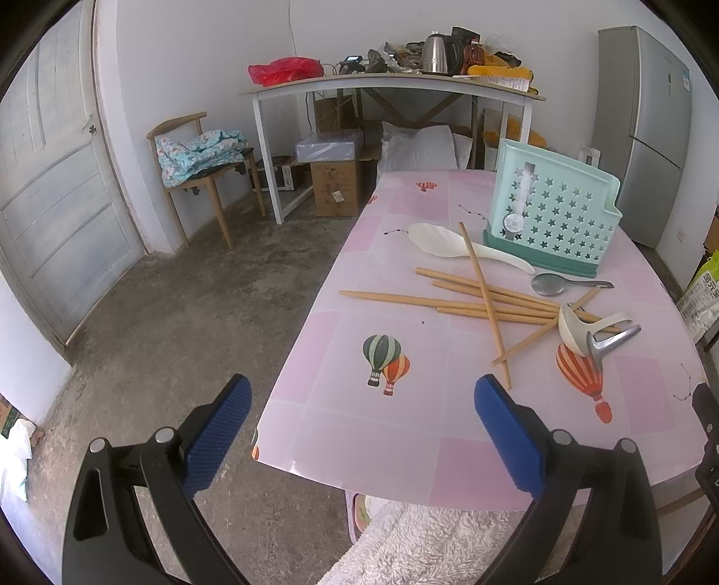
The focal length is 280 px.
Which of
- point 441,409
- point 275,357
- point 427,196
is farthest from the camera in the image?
point 275,357

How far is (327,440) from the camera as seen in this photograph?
17.7 cm

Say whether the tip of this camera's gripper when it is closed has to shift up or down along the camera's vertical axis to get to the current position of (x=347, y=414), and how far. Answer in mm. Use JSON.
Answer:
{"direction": "down", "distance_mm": 47}

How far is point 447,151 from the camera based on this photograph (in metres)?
1.294

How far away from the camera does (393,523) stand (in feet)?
0.577

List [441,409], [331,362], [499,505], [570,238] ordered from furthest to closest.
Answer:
[570,238], [331,362], [441,409], [499,505]

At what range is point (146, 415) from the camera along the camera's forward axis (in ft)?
2.081

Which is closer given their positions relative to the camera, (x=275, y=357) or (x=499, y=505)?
(x=499, y=505)

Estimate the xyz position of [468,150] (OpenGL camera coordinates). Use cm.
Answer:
(60.9, 84.8, -128.7)

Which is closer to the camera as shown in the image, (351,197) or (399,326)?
(399,326)

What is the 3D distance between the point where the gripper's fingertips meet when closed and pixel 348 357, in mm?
99

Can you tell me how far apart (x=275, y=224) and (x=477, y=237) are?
1.241 m

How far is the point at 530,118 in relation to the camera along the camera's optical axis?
2.157 feet

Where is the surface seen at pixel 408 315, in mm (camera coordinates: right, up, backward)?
(46, -11, -258)

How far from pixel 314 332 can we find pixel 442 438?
14.4 centimetres

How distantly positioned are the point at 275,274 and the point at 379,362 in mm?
932

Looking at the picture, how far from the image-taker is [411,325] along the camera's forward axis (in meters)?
0.250

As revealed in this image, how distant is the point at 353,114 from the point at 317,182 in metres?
0.895

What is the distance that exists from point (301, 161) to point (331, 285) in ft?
3.776

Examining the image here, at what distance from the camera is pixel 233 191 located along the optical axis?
1605 millimetres

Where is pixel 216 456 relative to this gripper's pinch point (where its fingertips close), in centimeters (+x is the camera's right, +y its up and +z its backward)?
(-4.6, -1.5, 6.0)

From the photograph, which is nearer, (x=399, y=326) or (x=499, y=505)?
(x=499, y=505)

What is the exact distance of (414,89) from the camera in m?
1.463

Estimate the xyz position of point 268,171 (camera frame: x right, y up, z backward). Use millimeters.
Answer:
(-441, 634, -1177)

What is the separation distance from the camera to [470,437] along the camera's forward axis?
172mm

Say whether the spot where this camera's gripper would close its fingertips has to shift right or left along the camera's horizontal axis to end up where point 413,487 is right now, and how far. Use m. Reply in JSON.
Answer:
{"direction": "right", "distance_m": 0.036}

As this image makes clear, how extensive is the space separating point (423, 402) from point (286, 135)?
7.571 ft
